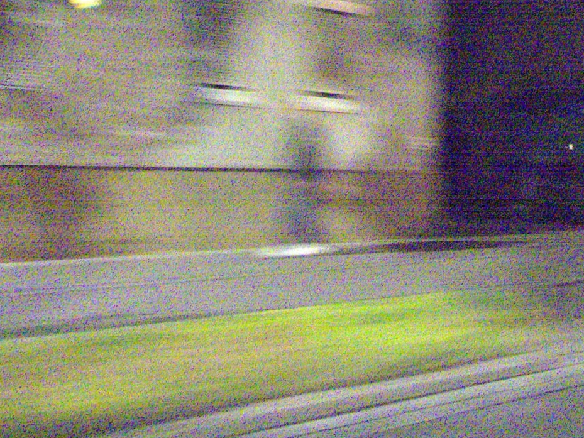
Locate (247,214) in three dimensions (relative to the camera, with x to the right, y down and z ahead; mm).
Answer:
(-567, -64, 8538)

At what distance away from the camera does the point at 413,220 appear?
9.42 m

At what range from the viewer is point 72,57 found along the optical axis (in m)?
7.67

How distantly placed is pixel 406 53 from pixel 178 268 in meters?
4.61

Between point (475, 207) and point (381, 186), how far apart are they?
6951 millimetres

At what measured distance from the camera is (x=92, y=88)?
777 centimetres

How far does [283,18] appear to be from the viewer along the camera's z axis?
847 centimetres

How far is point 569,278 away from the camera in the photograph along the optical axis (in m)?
6.77

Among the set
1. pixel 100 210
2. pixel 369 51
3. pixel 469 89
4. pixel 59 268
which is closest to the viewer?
pixel 59 268

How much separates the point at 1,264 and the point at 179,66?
291 cm

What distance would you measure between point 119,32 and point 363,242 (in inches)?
159

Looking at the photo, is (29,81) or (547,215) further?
(547,215)

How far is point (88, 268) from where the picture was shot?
23.4 feet

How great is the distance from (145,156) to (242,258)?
178 cm

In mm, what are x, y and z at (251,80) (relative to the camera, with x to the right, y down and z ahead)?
(-534, -1784, 8437)

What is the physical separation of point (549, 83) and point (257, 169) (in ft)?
43.9

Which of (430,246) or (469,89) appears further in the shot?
(469,89)

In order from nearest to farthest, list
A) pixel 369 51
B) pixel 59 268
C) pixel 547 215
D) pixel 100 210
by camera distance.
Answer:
pixel 59 268 → pixel 100 210 → pixel 369 51 → pixel 547 215

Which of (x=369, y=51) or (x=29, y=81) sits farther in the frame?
(x=369, y=51)

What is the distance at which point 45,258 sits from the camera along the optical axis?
7.65 metres

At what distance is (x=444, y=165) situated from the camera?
75.4 feet

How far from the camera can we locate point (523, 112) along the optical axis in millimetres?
18927

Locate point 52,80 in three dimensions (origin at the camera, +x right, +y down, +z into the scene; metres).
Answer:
(-2.69, -1.54, 7.61)
